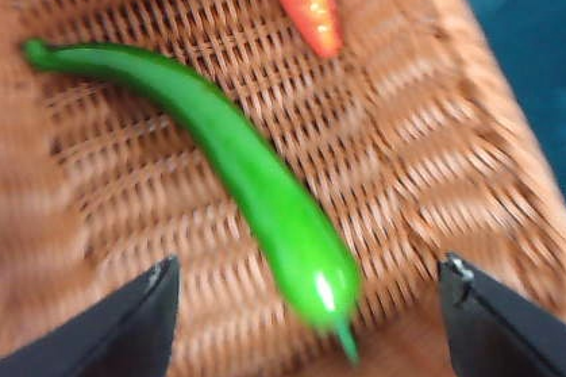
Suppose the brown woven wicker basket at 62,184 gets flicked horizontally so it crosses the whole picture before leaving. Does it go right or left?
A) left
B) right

B) right

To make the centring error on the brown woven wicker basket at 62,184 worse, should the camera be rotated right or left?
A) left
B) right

B) right

